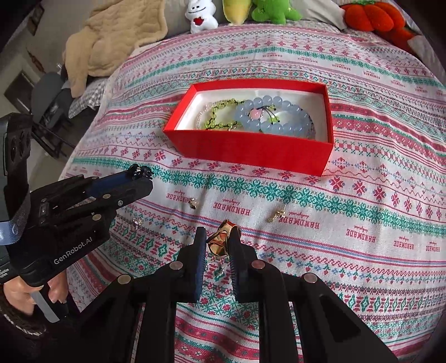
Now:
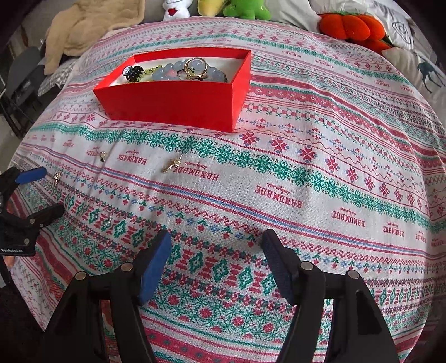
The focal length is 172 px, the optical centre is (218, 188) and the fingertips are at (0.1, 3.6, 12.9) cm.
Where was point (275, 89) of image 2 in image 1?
[343, 119]
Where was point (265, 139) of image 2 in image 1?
[349, 183]
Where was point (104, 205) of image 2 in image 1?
[211, 256]
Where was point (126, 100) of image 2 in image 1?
[210, 144]
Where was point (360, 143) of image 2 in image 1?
[413, 170]
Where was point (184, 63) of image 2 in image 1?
[262, 99]
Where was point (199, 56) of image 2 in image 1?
[272, 88]
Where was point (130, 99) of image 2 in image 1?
[214, 143]
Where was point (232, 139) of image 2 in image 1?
[324, 186]
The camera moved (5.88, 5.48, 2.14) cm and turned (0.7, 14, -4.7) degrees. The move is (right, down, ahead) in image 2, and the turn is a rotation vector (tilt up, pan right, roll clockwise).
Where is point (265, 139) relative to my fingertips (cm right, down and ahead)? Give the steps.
In image 1: (349, 183)
Lens distortion: too large to triangulate
Estimated depth ≈ 15.8 cm
Right of the camera ≈ 4.6 cm
Down from the camera ≈ -4.8 cm
From the fingertips = (right, down, depth) − fingertips = (4.6, -4.8, 15.8) − (0.1, 3.6, 12.9) = (4.5, -8.4, 2.9) cm
Between the fingers? no
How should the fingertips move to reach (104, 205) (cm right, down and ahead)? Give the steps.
In image 1: (211, 256)
Lens distortion: too large to triangulate
Estimated depth ≈ 14.4 cm
Right of the camera ≈ -11.4 cm
Down from the camera ≈ 1.7 cm
From the fingertips = (right, down, depth) − fingertips = (-11.4, 1.7, 14.4) − (0.1, 3.6, 12.9) = (-11.5, -1.9, 1.5) cm
Between the fingers? no
